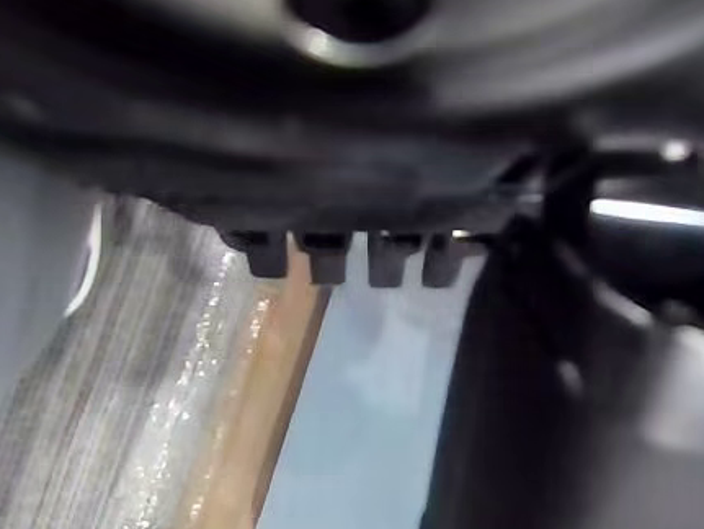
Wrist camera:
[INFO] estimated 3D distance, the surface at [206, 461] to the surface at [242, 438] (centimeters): 12.1
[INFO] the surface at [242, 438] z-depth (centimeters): 57.4
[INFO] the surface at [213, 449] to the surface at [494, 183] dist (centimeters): 66.4
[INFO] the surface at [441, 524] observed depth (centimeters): 6.0
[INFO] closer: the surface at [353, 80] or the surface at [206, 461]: surface at [353, 80]
